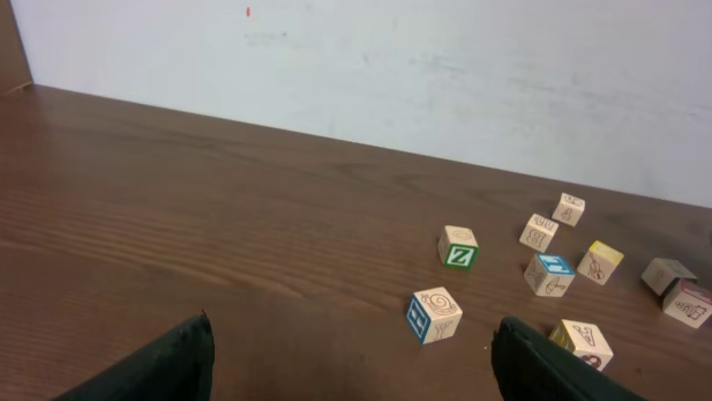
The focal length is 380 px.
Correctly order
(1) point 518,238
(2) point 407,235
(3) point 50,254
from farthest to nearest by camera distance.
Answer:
(1) point 518,238 > (2) point 407,235 > (3) point 50,254

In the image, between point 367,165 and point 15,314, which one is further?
point 367,165

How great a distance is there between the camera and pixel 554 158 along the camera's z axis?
59.1 centimetres

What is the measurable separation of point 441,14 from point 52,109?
56.0 centimetres

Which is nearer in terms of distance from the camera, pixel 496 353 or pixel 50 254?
pixel 496 353

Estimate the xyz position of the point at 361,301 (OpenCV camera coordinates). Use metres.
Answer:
(0.005, 0.087, 0.322)

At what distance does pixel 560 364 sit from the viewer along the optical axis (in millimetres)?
68

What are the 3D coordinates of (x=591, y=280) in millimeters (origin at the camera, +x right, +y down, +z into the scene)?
(255, 86, 402)

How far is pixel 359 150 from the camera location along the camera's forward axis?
579 millimetres

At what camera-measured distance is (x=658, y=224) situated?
1.771 ft

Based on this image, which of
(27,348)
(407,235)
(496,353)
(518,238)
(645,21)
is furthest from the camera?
(645,21)

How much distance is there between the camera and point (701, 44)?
0.496 m

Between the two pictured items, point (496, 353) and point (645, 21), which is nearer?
point (496, 353)

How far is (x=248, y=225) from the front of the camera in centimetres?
38.3

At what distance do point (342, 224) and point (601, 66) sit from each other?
429mm

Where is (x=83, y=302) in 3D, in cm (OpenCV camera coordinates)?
(-20.3, 7.6, 27.5)

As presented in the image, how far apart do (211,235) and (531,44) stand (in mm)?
476

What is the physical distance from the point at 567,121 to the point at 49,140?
706 mm

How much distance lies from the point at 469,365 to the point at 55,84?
0.709m

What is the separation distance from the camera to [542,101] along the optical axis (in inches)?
21.55

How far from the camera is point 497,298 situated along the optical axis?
355 mm

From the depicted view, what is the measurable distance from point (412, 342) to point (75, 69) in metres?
0.636

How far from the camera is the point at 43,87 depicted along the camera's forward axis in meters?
0.586
